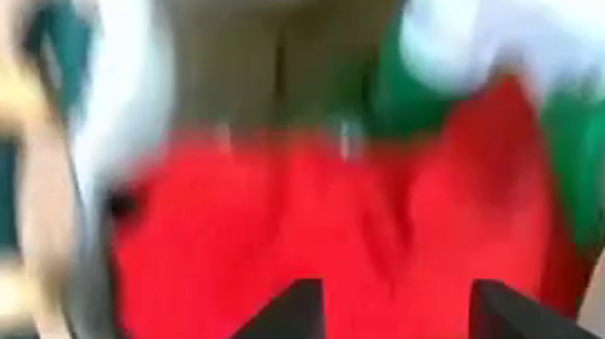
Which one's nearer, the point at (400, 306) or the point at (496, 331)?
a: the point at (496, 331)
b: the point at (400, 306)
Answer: a: the point at (496, 331)
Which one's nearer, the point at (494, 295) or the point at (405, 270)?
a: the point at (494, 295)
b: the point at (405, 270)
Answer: a: the point at (494, 295)
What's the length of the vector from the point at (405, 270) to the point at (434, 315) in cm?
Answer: 1.3 cm
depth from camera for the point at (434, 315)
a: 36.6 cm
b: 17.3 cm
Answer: b: 17.3 cm
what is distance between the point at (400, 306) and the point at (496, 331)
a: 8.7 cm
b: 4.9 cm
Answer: a: 8.7 cm
